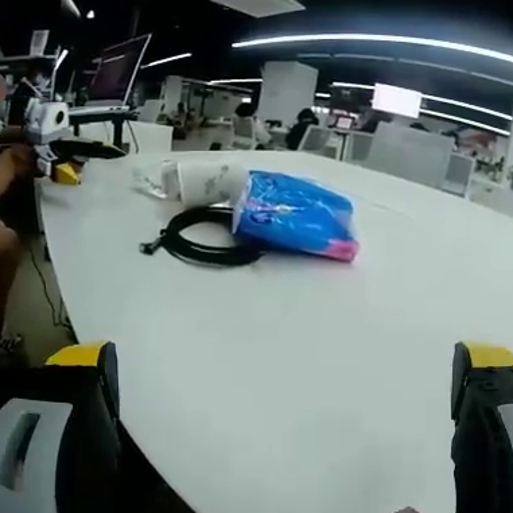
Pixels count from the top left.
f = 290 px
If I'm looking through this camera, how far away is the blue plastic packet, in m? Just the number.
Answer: 0.303
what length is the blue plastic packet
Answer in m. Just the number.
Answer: 0.126
